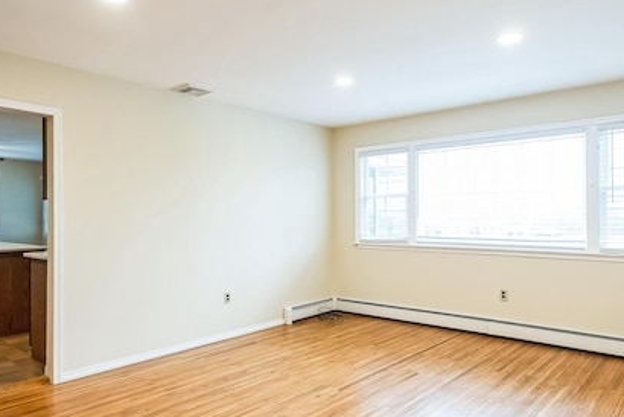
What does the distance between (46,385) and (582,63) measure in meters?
4.91

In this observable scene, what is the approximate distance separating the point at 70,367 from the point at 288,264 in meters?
2.68

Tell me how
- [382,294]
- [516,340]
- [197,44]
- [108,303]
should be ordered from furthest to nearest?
[382,294], [516,340], [108,303], [197,44]

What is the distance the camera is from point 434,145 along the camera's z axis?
556 cm

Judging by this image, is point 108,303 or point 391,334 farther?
point 391,334

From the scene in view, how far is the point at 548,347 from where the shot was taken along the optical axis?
4.53 meters

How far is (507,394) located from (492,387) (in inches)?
6.3

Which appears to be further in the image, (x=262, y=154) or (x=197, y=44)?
(x=262, y=154)

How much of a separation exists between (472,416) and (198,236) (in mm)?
3029

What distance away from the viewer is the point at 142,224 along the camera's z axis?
4.28 m

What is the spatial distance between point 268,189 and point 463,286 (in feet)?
8.15

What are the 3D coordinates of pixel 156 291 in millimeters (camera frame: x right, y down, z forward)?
(-1452, 779, 4366)

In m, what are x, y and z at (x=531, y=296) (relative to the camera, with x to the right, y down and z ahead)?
(2.25, 0.90, 4.72)

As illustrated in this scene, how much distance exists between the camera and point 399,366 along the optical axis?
13.0 feet

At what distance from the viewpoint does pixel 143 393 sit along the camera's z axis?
3.41m

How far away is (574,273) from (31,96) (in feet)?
16.2

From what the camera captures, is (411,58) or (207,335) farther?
(207,335)

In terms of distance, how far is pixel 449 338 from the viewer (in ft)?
16.0

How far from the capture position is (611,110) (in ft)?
14.1

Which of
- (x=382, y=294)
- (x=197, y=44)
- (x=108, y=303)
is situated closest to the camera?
(x=197, y=44)

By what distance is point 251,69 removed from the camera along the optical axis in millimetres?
3947

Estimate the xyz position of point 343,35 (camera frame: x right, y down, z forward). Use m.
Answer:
(0.21, -1.16, 3.25)

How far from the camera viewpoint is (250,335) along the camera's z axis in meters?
5.09
